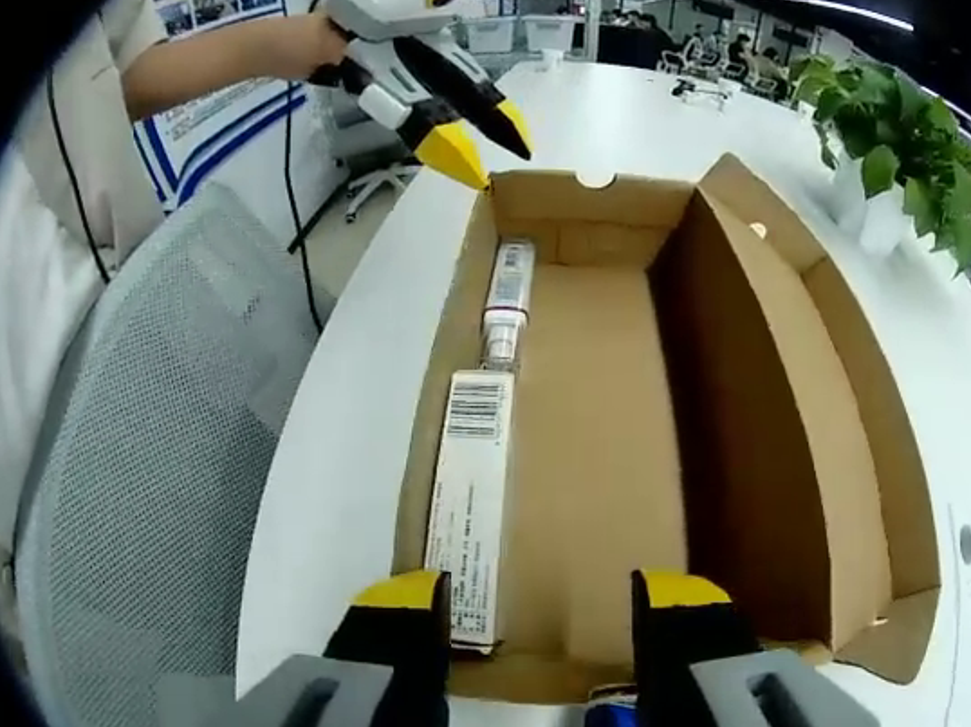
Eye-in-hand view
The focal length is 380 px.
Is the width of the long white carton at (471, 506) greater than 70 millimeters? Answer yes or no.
no
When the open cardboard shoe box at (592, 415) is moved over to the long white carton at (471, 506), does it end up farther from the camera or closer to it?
closer
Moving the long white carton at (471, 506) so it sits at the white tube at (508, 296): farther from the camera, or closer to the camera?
farther
